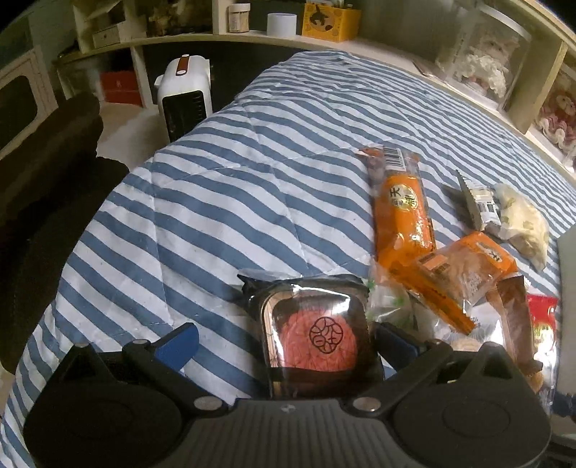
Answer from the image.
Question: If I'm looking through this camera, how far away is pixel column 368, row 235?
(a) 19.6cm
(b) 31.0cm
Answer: a

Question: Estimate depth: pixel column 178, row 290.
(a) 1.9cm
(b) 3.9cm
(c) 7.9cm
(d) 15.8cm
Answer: d

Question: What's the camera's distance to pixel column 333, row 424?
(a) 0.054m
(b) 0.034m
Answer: a

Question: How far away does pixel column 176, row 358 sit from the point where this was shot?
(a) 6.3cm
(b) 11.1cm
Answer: b

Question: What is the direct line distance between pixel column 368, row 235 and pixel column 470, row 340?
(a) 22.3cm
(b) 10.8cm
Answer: b

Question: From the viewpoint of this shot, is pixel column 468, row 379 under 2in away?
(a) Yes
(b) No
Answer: b

